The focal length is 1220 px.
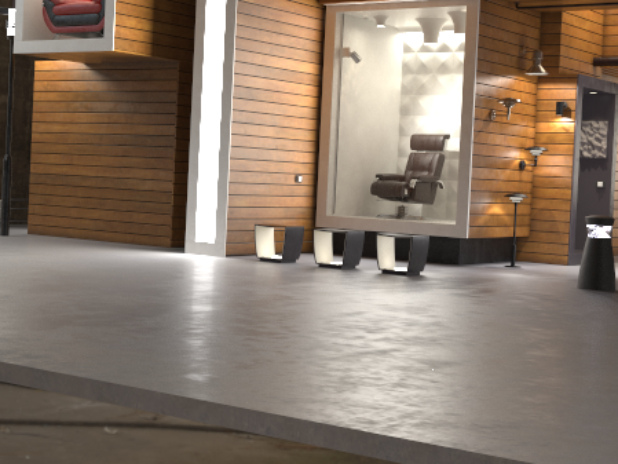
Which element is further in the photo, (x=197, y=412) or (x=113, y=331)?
(x=113, y=331)

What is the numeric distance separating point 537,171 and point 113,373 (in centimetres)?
1038

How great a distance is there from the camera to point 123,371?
558cm

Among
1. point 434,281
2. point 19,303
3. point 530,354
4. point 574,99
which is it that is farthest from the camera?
point 574,99

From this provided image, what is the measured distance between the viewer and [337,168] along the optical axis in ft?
48.9

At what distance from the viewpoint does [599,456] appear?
14.3 feet

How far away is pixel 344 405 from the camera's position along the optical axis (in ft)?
16.6

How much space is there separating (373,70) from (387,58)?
0.38 m

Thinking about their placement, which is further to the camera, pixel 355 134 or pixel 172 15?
pixel 355 134

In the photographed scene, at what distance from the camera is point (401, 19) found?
49.6 feet

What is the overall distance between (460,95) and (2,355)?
1063cm

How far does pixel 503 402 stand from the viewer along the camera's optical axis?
5324 mm

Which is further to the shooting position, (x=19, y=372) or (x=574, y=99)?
(x=574, y=99)

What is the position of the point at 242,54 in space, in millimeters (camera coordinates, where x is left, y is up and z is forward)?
(734, 1968, 13439)

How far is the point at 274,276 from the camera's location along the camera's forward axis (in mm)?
11238

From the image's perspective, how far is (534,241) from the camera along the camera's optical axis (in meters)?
15.2

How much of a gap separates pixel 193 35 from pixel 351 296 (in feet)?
19.4

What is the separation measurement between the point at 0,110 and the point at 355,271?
7746 millimetres

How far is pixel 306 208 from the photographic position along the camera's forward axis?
14700mm

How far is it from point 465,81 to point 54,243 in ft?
16.8

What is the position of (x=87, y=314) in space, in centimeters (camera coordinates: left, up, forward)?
(139, -52, 760)

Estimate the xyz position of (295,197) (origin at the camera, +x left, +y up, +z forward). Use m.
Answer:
(0.17, 0.41, 14.49)

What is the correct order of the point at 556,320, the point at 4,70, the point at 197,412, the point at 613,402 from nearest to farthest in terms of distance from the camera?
the point at 197,412 < the point at 613,402 < the point at 556,320 < the point at 4,70
